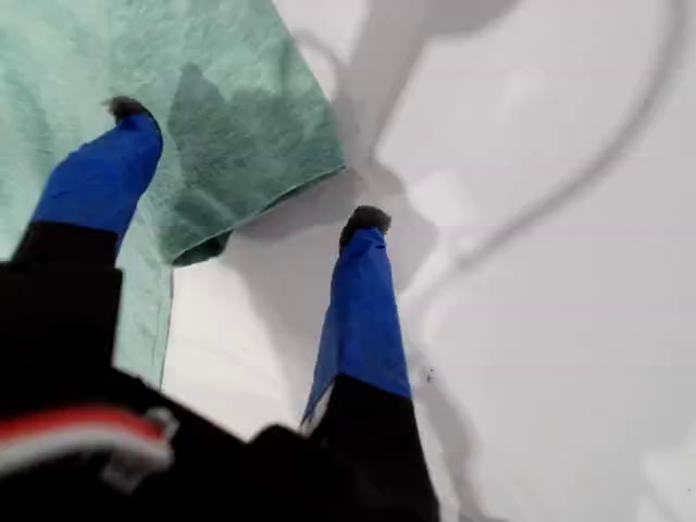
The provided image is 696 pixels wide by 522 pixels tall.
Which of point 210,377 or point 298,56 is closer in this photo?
point 298,56

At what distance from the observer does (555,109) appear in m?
0.158

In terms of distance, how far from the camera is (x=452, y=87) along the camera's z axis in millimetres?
164

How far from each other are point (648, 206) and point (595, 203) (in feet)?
0.047

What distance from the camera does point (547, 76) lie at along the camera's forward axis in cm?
15.5

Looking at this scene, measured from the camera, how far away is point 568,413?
0.195m

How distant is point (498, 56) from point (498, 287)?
0.075m

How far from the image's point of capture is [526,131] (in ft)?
0.534

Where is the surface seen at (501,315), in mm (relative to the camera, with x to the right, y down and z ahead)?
(56, 20, 188)

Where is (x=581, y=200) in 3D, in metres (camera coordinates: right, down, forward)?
(0.073, -0.019, 0.165)

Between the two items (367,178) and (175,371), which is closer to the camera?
(367,178)

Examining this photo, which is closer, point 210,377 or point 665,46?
point 665,46

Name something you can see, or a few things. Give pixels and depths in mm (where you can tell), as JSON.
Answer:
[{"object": "bare table", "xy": [545, 273], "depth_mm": 178}, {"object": "tshirt", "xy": [141, 120]}]

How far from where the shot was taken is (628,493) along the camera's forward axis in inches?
7.90

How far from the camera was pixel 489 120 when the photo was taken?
0.165 m

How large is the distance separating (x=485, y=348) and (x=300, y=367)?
0.076 metres

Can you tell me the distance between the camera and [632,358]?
0.589 feet

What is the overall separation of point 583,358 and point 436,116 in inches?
3.81
